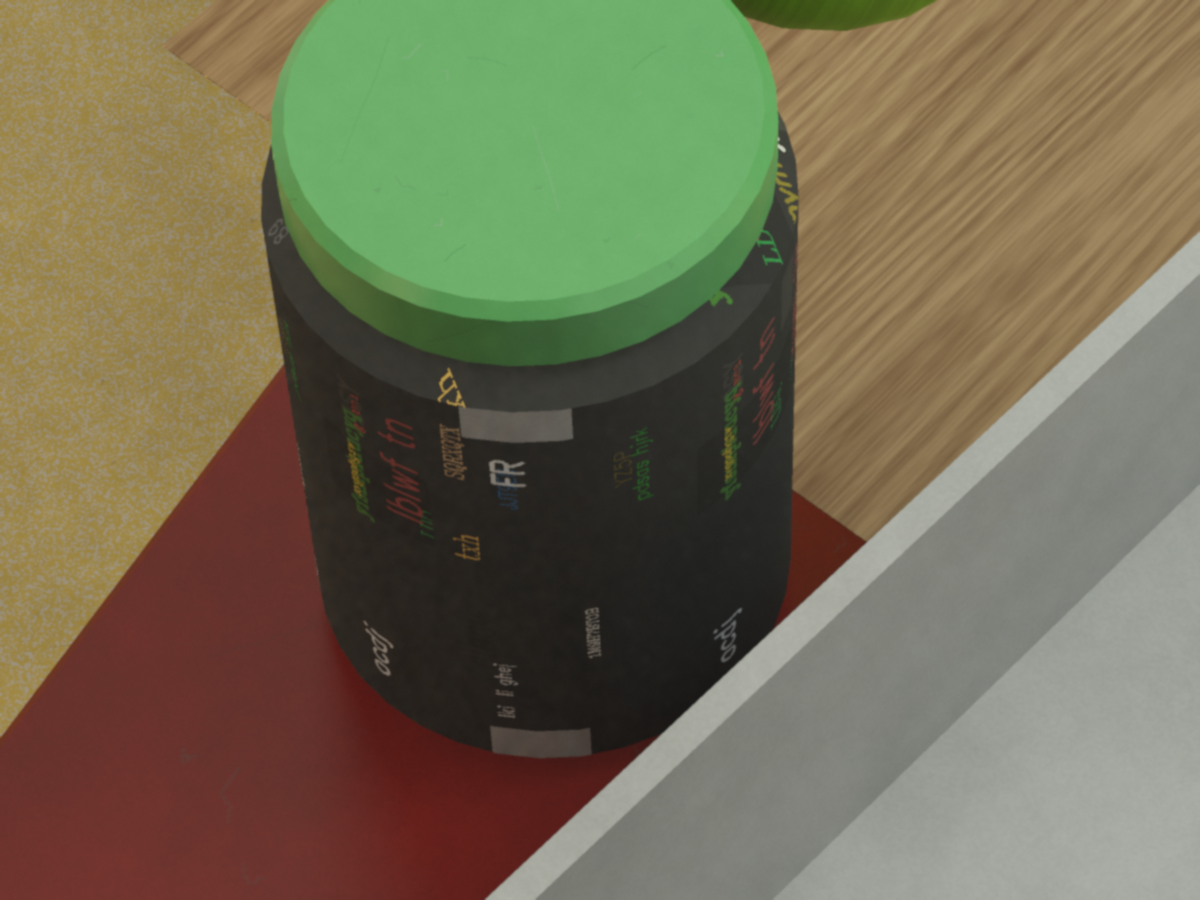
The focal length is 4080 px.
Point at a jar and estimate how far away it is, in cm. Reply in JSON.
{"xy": [538, 354], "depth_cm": 58.0}
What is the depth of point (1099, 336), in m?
0.630
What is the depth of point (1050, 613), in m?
0.680
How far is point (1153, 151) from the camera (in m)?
0.744
